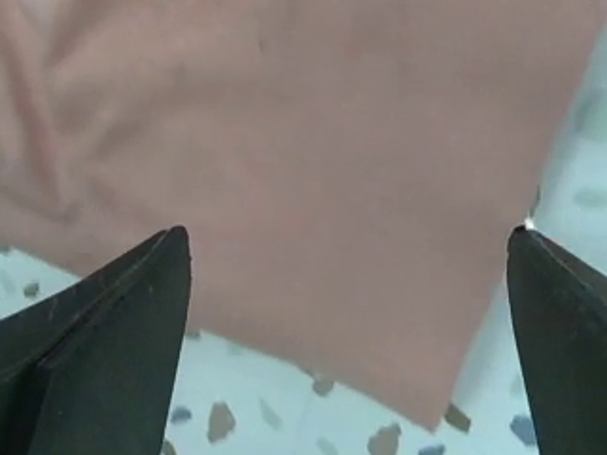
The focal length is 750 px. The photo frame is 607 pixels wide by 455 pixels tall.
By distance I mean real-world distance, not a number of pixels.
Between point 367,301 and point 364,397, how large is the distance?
0.04 metres

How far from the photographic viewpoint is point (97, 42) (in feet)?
0.96

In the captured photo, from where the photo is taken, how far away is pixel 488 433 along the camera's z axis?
28.5 cm

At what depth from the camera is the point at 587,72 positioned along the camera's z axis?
0.771ft

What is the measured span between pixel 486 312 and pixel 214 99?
0.419 ft

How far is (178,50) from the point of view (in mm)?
282

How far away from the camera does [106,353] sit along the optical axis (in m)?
0.10

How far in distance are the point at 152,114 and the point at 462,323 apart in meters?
0.14

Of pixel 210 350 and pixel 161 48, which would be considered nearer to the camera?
pixel 161 48

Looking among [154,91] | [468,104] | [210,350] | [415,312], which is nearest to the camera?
[468,104]

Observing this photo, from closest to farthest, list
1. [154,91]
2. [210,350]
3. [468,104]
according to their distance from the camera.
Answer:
[468,104] < [154,91] < [210,350]

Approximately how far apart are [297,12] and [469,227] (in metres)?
0.10

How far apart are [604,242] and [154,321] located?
6.99 inches

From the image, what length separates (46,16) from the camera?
0.29m

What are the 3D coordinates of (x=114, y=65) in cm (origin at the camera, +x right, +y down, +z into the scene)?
(-7.4, -6.4, 29.4)

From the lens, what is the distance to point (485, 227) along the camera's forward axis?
0.827 ft

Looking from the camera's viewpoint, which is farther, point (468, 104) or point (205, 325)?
point (205, 325)

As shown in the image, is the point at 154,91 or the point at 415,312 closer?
the point at 415,312

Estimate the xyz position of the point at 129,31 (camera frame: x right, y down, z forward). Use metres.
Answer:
(-0.067, -0.076, 0.287)

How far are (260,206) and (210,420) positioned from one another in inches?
3.95

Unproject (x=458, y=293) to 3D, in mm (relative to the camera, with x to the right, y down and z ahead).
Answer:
(54, 23, 261)

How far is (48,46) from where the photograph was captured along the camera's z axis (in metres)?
0.30

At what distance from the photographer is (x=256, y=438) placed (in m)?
0.32
